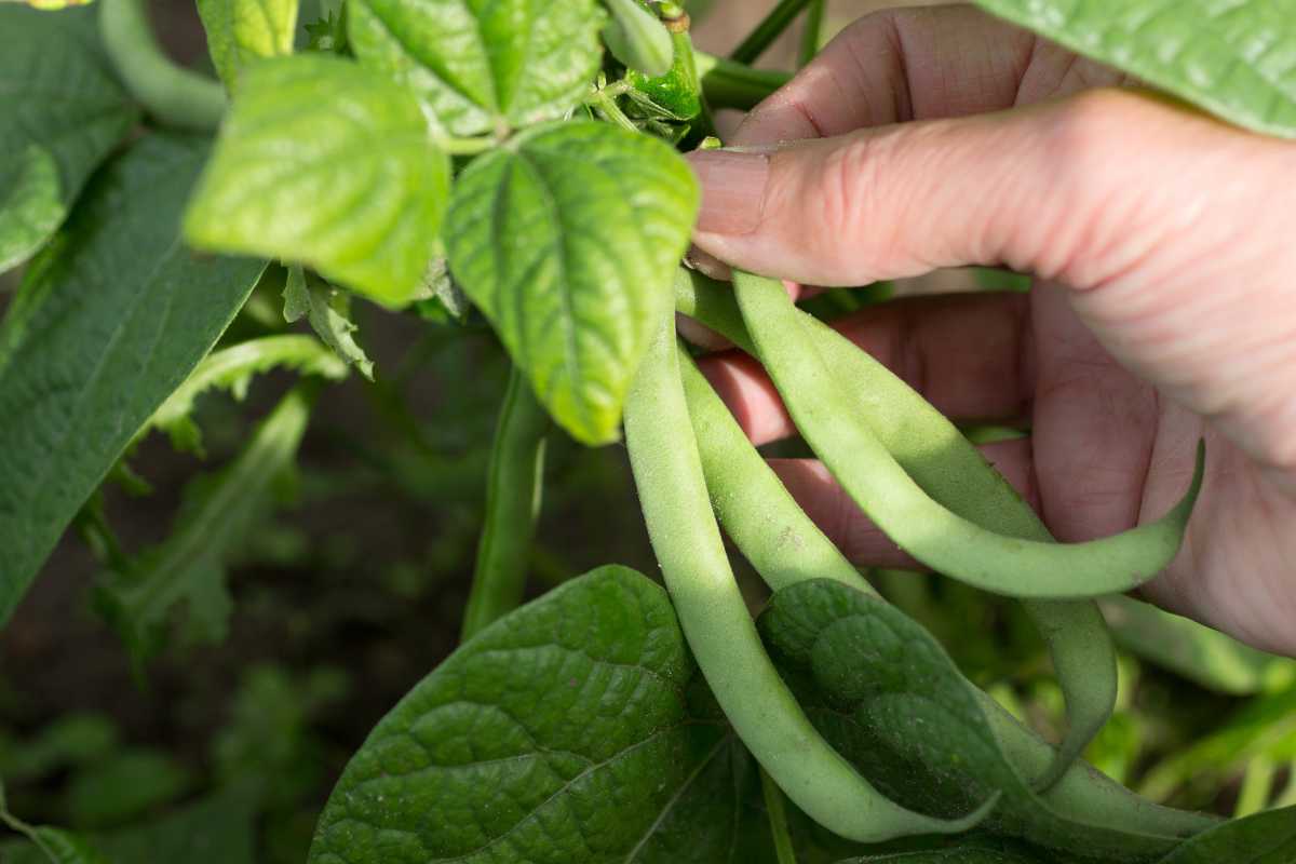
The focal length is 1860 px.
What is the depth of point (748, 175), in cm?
28.6
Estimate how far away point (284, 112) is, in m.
0.225
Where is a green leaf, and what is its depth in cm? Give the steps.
Position in the image: (572, 259)
Edge pixels: (572, 122), (578, 437)
Apparent span = sqrt((578 - 572)**2 + (437 - 122)**2) = 315 px
True span ~ 4.0 cm
Distance from the camera = focal length * true span / apparent span = 1860 * 4.0 / 315 = 23.6 cm
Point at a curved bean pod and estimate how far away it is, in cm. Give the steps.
Position in the image: (733, 622)
Edge pixels: (629, 396), (858, 839)
Apparent span = sqrt((858 - 629)**2 + (839 - 396)**2) = 499 px
True span ~ 7.6 cm
Distance from the camera = focal length * true span / apparent span = 1860 * 7.6 / 499 = 28.3 cm
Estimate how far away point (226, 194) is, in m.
0.218
